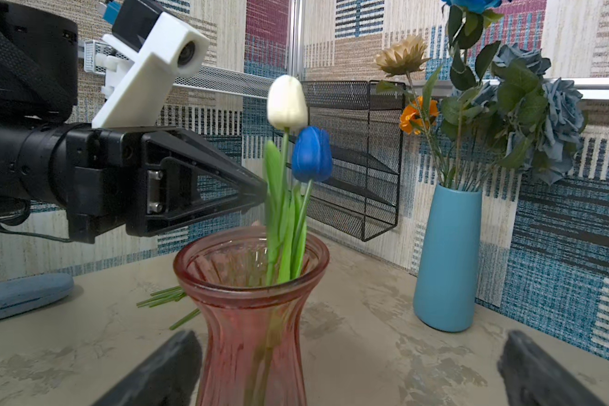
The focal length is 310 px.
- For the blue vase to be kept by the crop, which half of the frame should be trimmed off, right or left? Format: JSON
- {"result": "left"}
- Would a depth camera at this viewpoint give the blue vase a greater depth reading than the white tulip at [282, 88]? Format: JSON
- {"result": "yes"}
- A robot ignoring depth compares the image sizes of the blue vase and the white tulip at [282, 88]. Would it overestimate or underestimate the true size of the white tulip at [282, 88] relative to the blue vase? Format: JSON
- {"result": "overestimate"}
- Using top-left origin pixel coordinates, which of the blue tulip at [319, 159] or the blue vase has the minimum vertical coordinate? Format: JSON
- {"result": "the blue tulip"}
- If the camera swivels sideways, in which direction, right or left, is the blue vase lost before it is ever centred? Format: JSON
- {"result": "left"}
